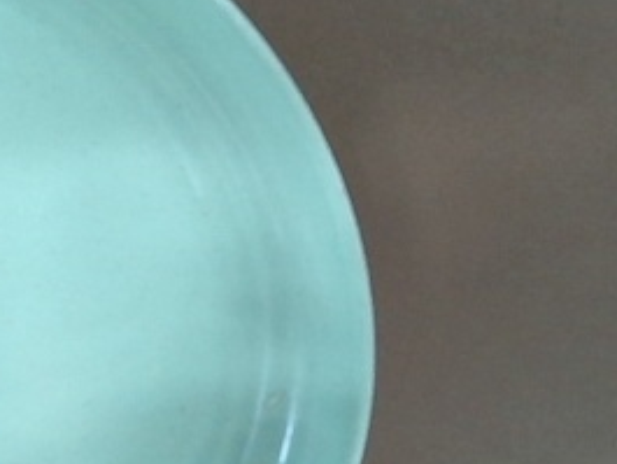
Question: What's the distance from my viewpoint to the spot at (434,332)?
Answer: 19.5 cm.

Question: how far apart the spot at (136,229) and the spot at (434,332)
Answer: 6.9 cm.

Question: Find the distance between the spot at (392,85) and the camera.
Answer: 17.3 cm.

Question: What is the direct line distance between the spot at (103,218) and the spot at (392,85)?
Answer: 5.9 cm.

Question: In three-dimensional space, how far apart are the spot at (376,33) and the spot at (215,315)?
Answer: 5.9 cm.

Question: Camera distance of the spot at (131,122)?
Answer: 15.5 cm.

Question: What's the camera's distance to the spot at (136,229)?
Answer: 16.3 cm.

